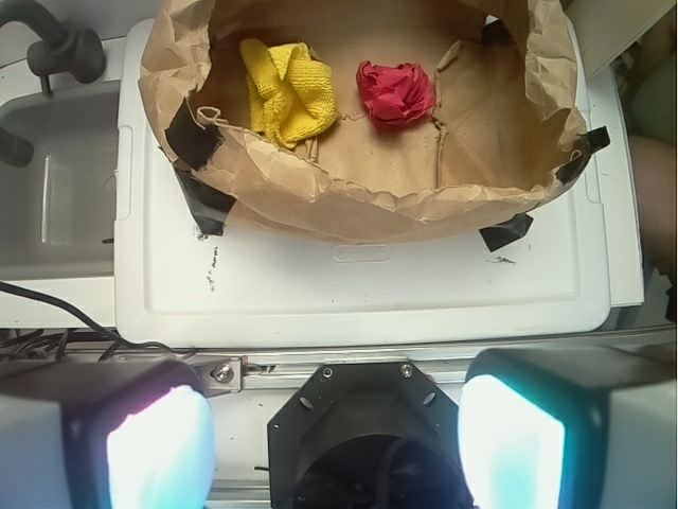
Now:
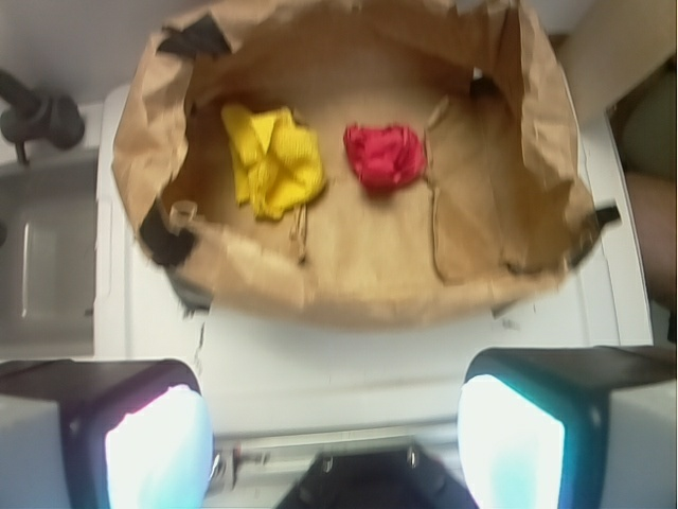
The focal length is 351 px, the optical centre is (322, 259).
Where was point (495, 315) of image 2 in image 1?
[491, 249]
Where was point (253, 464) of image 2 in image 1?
[260, 372]
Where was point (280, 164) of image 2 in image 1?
[295, 95]
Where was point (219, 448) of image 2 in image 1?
[228, 357]
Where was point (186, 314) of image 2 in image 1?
[201, 235]
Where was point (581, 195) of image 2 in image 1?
[576, 121]
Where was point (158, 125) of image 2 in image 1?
[184, 42]
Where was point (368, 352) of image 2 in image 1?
[369, 279]
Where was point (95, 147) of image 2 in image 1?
[117, 80]
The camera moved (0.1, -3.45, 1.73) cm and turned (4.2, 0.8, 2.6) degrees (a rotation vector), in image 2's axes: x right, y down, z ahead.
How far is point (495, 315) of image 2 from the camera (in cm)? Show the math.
In image 1: (491, 249)
Lens distortion: small
Without the rotation = (491, 249) rotated by (-4.2, -0.8, -2.6) degrees = (485, 267)
Parallax in y = 267 - 315 = -48 px
Pixels from centre = 267 - 259 = 8 px
Depth = (focal length * move down - pixels from centre * move ahead) / parallax = (351 * (-3.45) - 8 * 1.73) / (-48) = (-1210.95 - 13.84) / (-48) = -1224.79 / (-48) = 25.5 cm
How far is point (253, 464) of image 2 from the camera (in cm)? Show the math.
In image 1: (260, 372)
Lens distortion: small
Without the rotation = (260, 372) rotated by (-4.2, -0.8, -2.6) degrees = (259, 404)
Parallax in y = 404 - 464 = -60 px
Pixels from centre = 404 - 259 = 145 px
Depth = (focal length * move down - pixels from centre * move ahead) / parallax = (351 * (-3.45) - 145 * 1.73) / (-60) = (-1210.95 - 250.85) / (-60) = -1461.8 / (-60) = 24.4 cm
